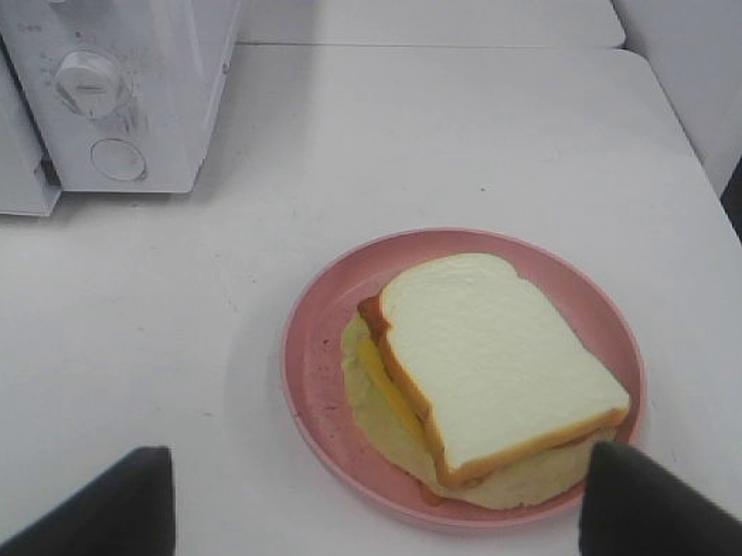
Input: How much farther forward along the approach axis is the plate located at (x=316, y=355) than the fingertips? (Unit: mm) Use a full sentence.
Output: In the pointing direction, the distance still to close between the jaws and the plate located at (x=316, y=355) is 294 mm.
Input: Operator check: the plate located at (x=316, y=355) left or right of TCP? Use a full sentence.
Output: With the gripper as reference, the plate located at (x=316, y=355) sits to the left.
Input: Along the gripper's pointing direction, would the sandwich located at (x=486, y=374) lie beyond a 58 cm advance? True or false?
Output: false
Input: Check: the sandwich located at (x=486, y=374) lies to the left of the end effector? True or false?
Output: false
